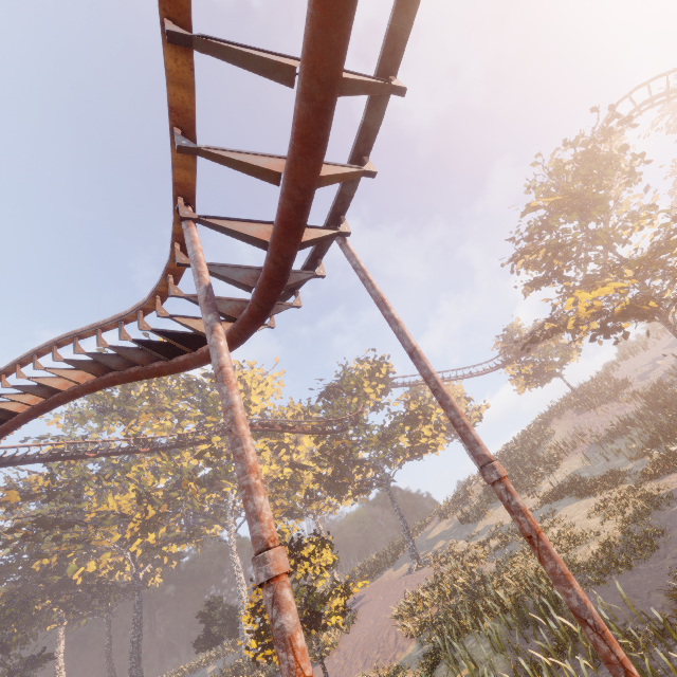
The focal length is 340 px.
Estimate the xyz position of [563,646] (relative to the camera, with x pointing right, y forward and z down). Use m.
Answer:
(6.60, 9.94, 9.05)

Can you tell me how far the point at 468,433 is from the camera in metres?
3.23

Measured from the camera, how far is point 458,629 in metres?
14.4

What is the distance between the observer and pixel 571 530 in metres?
17.7

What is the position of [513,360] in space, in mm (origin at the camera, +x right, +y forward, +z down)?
(20962, 40531, 2597)

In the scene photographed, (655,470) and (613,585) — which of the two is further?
(655,470)

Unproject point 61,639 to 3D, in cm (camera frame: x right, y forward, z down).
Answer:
(-3986, 4878, 4337)

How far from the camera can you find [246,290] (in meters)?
4.85

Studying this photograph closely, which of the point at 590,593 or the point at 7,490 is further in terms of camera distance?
the point at 7,490

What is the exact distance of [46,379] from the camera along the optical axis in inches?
348

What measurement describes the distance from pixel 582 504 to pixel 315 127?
25.3m

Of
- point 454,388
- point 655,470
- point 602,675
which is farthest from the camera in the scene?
point 454,388

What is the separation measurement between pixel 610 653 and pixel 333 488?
115ft

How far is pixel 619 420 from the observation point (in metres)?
26.4

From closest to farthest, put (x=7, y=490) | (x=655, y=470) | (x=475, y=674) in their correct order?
(x=475, y=674) → (x=655, y=470) → (x=7, y=490)

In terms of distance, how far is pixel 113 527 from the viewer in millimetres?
36125

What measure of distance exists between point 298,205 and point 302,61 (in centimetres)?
118

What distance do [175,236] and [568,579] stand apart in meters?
5.40

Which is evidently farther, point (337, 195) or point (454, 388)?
point (454, 388)

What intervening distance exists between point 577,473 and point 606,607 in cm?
1825

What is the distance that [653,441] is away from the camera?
19.6 m

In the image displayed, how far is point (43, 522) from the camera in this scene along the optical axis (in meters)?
32.0

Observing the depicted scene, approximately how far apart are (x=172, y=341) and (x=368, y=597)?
33744 mm
